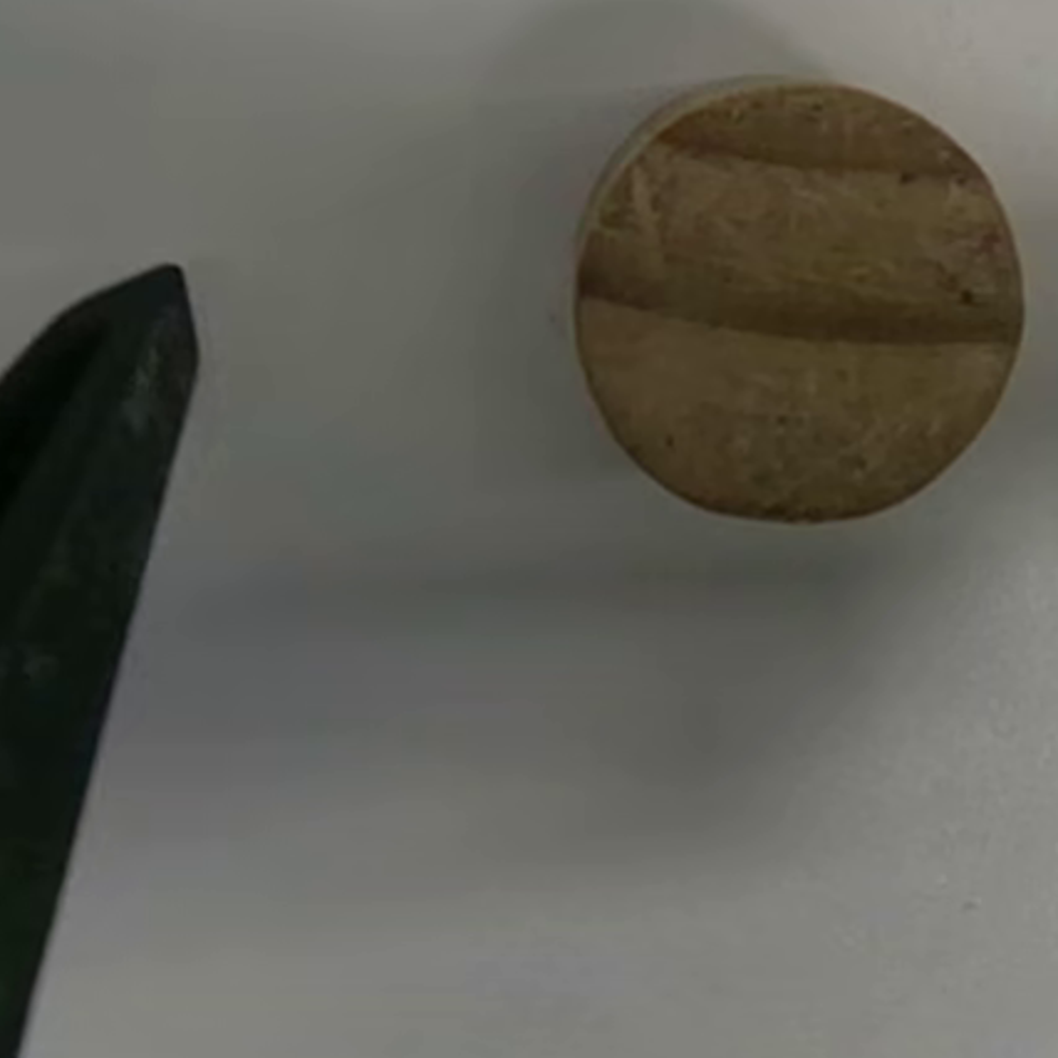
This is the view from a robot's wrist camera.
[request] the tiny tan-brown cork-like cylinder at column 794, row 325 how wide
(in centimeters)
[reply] 3.2
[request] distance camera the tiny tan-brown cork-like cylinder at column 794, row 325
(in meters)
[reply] 0.116
